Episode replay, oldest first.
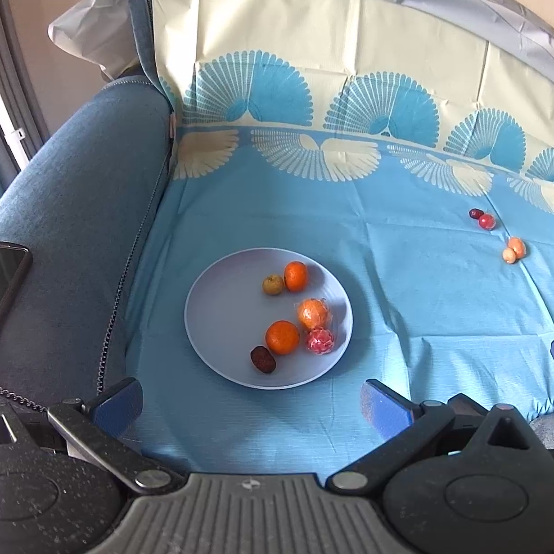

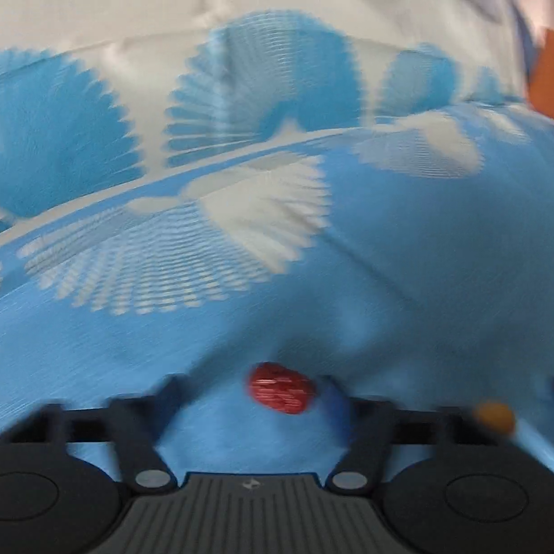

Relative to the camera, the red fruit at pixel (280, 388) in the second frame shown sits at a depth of 14.5 centimeters.
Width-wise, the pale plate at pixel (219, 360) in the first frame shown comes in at 19.6 centimeters.
